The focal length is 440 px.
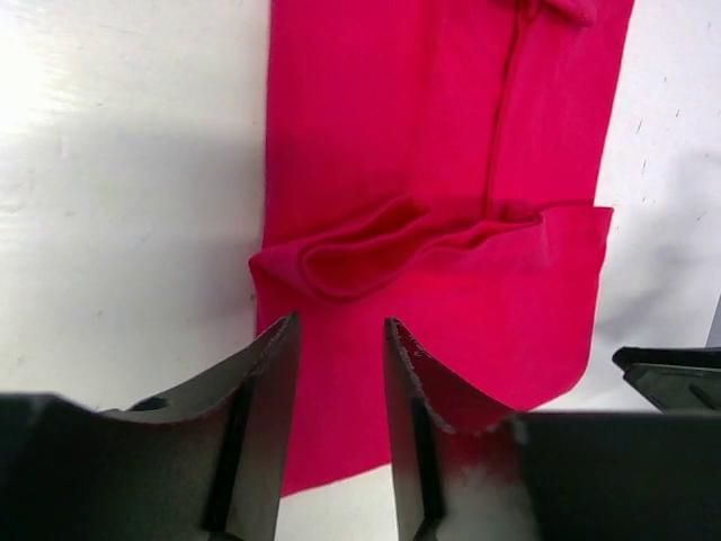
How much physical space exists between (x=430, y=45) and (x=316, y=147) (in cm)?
7.9

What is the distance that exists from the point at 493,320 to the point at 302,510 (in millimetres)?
162

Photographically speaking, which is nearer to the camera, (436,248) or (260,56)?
(260,56)

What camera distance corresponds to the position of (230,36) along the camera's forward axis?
0.168 m

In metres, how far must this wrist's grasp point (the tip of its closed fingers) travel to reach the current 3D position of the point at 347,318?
0.071

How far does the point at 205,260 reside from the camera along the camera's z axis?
0.184 m

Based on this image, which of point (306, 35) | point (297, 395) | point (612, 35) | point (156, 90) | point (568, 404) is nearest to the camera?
point (156, 90)

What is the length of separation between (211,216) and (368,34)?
106 mm

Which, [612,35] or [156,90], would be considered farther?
[612,35]

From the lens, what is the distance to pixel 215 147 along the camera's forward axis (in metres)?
0.176

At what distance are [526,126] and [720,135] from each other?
309mm

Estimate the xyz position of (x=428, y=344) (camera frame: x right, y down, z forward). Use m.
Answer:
(0.041, 0.041, 0.256)

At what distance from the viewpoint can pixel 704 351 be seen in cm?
31.1

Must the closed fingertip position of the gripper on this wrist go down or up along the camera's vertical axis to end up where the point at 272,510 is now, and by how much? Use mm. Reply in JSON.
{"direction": "down", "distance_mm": 40}

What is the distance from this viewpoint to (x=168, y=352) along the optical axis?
0.607 feet

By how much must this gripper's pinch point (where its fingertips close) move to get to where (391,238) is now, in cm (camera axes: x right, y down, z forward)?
(2.1, -3.4, 6.2)

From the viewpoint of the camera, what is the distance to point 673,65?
35.2 cm

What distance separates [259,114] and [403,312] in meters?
0.125

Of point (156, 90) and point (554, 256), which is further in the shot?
point (554, 256)

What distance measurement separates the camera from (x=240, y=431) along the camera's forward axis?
0.078 meters

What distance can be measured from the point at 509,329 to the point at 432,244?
0.106 metres

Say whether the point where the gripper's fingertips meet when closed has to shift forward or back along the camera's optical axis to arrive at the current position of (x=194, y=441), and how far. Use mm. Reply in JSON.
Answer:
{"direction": "back", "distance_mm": 93}

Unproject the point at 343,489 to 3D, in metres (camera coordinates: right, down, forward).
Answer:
(-0.009, 0.129, 0.261)

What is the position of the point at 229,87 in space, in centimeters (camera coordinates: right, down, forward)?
(-5.1, -7.3, 17.3)

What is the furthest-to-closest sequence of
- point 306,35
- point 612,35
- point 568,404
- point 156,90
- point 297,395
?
point 568,404
point 612,35
point 297,395
point 306,35
point 156,90

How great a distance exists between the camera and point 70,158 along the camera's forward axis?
15.0 cm

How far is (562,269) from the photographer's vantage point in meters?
0.311
